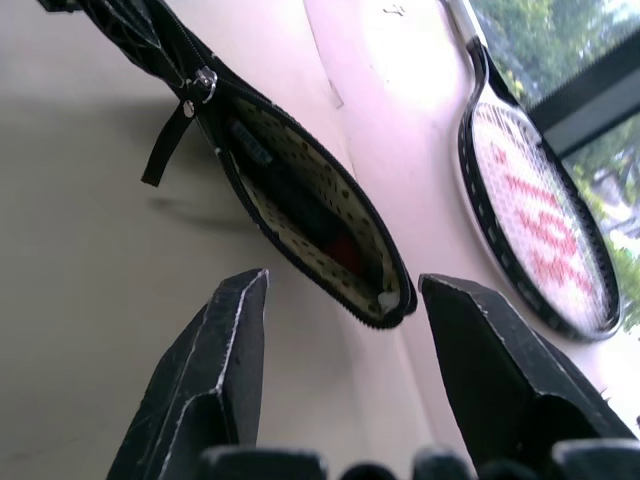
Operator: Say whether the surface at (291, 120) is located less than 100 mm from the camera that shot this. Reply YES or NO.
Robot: NO
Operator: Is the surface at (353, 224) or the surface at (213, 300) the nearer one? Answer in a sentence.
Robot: Between the surface at (353, 224) and the surface at (213, 300), the lens is nearest to the surface at (213, 300).
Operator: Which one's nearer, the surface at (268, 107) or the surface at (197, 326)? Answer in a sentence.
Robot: Looking at the surface at (268, 107) and the surface at (197, 326), the camera sits closer to the surface at (197, 326).
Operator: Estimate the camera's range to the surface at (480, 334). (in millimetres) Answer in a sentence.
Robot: The camera is separated from the surface at (480, 334) by 71 mm.
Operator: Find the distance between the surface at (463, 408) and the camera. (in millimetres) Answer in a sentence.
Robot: As far as I can tell, the surface at (463, 408) is 79 mm from the camera.
